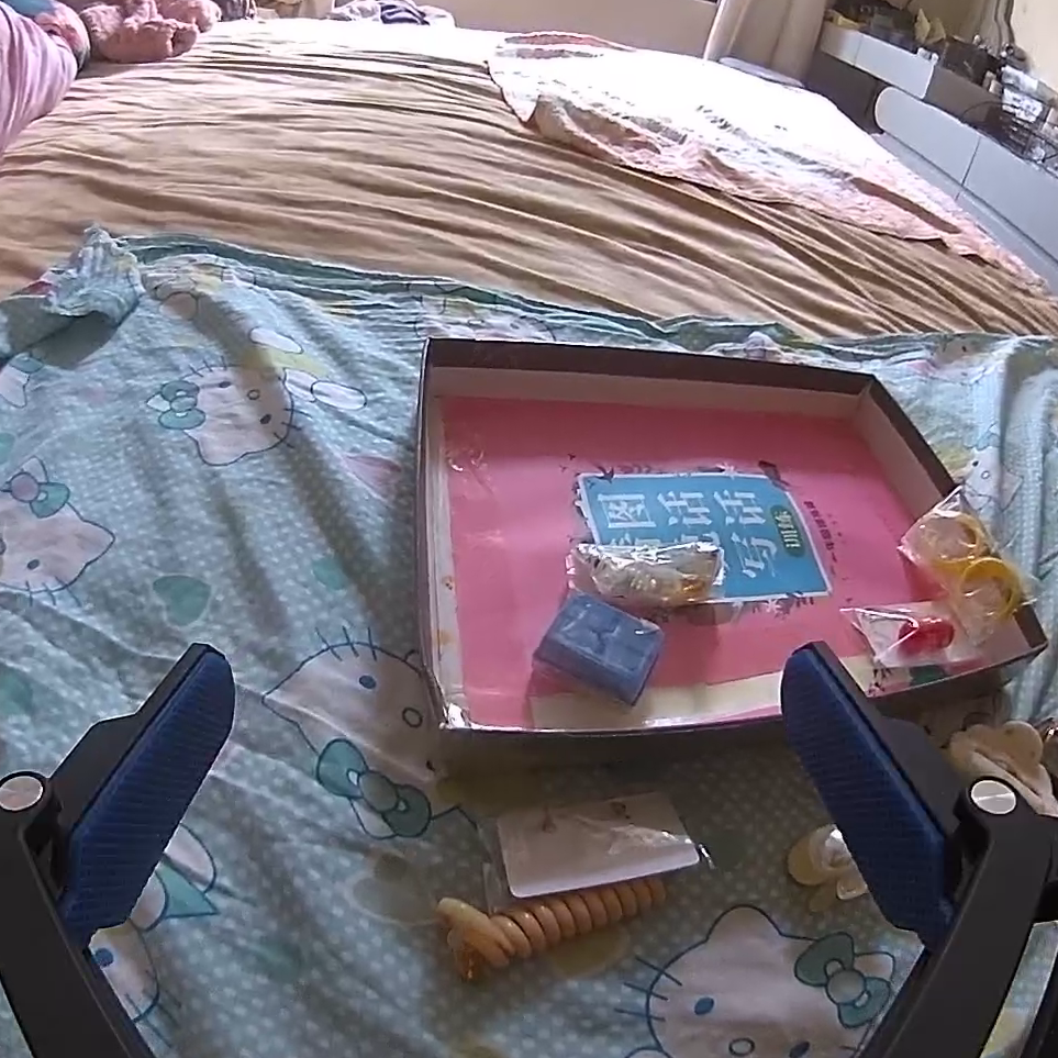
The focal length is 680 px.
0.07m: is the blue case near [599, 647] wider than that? no
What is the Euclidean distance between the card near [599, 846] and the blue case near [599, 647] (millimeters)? approx. 74mm
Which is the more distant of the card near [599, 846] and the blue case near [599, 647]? the blue case
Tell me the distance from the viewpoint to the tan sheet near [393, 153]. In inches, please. approx. 26.2in
